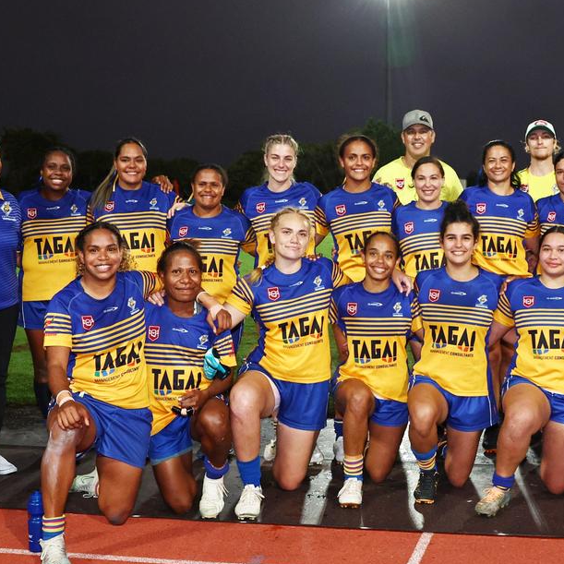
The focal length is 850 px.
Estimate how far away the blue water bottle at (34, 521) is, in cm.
421.9
